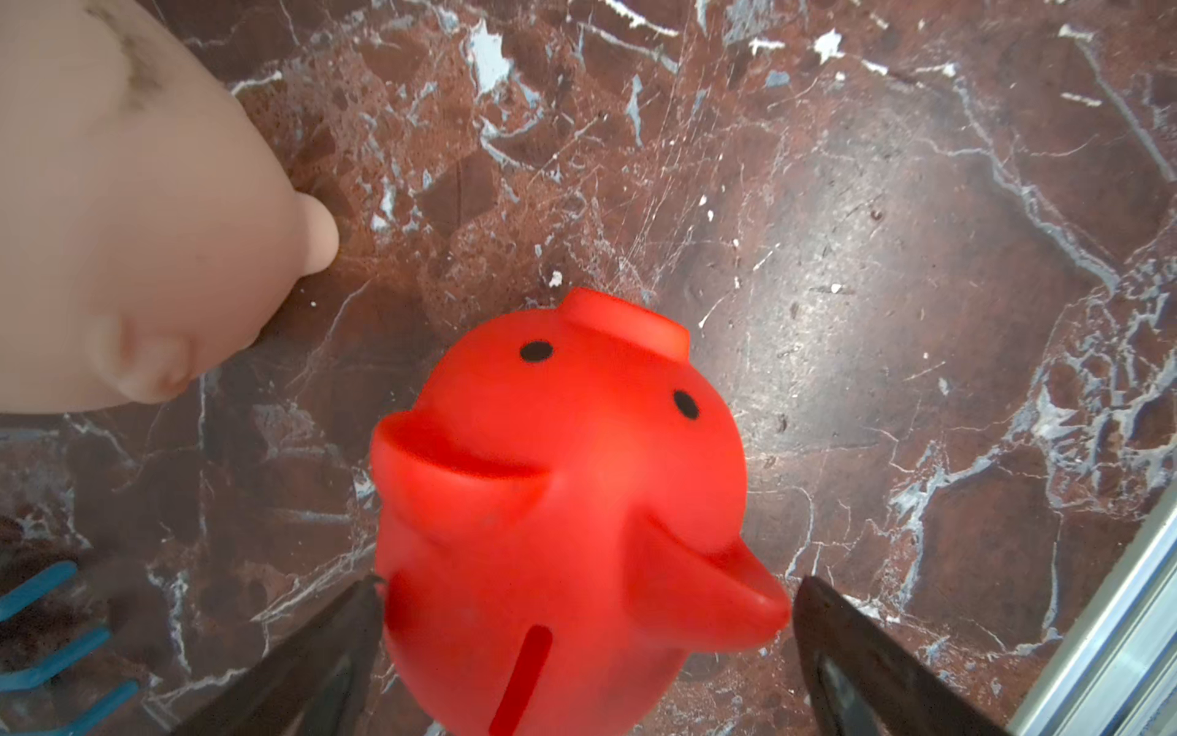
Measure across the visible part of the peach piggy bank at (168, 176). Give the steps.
Actual size ≈ 9.2 cm
Edges: (168, 34), (168, 398)
Size in pixels = 398 - 34 = 364 px
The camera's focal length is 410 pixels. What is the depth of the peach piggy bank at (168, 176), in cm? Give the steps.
Depth = focal length * actual size / size in pixels = 410 * 9.2 / 364 = 10.4 cm
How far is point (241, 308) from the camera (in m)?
0.122
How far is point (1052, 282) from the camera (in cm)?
16.8
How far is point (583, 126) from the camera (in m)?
0.157
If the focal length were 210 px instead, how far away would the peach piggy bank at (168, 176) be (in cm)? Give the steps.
Depth = focal length * actual size / size in pixels = 210 * 9.2 / 364 = 5.3 cm
